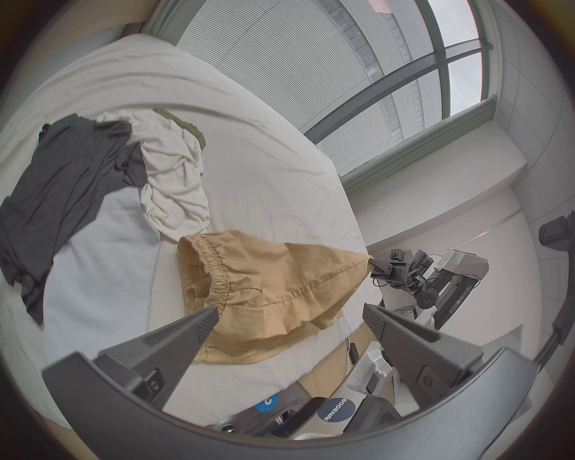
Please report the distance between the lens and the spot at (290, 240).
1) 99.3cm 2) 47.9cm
2
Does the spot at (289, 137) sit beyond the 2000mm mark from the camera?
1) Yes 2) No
2
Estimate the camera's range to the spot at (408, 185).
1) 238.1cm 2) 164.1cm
2
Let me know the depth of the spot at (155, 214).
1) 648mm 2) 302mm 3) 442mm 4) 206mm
4
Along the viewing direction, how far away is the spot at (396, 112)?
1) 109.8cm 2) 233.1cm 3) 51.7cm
1
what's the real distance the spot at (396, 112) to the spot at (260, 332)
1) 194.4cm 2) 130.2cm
1
